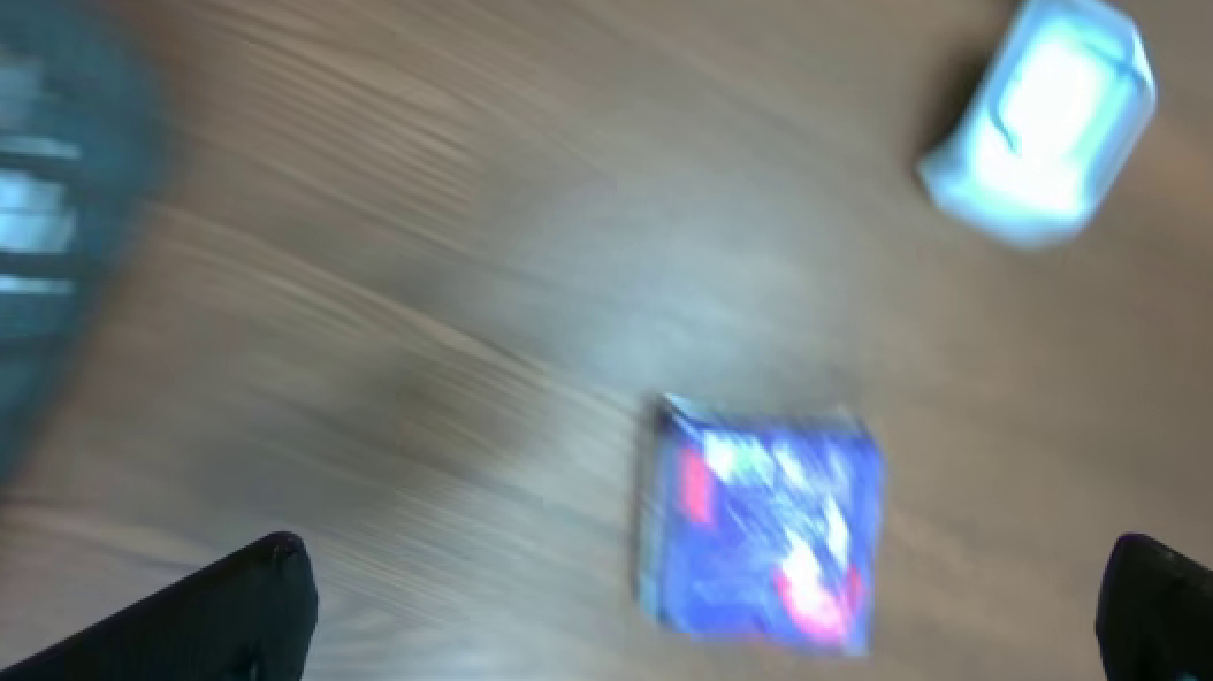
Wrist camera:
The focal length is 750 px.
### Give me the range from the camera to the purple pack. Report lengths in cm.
Depth: 41.8 cm.

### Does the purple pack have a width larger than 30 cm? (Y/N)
N

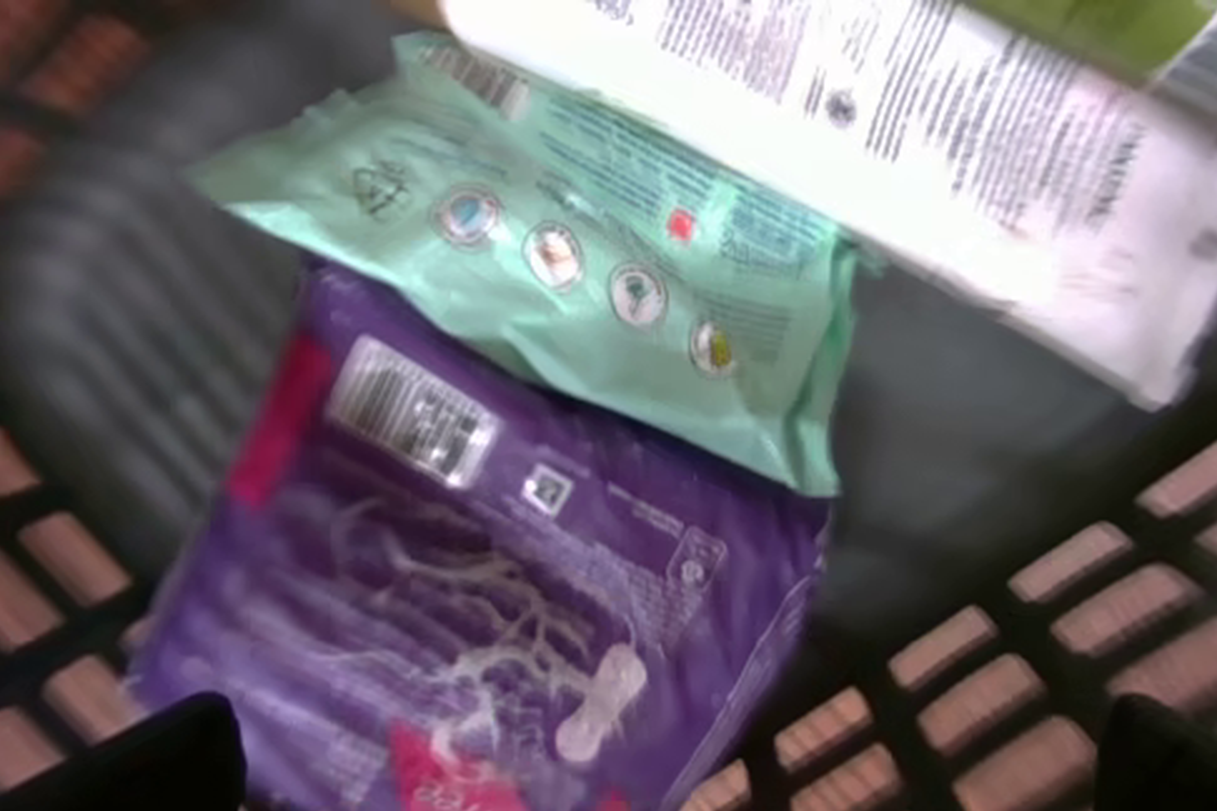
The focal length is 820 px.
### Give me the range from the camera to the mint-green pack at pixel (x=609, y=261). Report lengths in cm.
Depth: 16.3 cm.

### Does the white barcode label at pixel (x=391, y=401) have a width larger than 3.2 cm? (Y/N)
N

